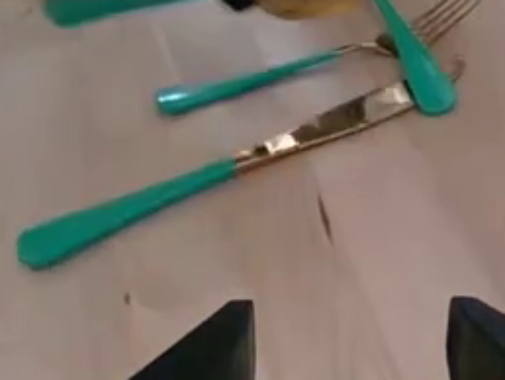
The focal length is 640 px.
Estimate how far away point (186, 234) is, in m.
0.274
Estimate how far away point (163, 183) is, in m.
0.288
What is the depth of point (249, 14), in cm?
36.4
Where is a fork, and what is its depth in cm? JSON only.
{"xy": [184, 96], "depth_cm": 32.2}
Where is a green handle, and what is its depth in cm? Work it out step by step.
Position in the image: (49, 241)
Endpoints: (17, 256), (234, 169)
Span in pixels = √((234 − 17)² + (256 − 169)²) = 234 px
Real span ≈ 10.0 cm
Distance from the camera = focal length × real span / span in pixels = 640 × 10.0 / 234 = 27.4 cm
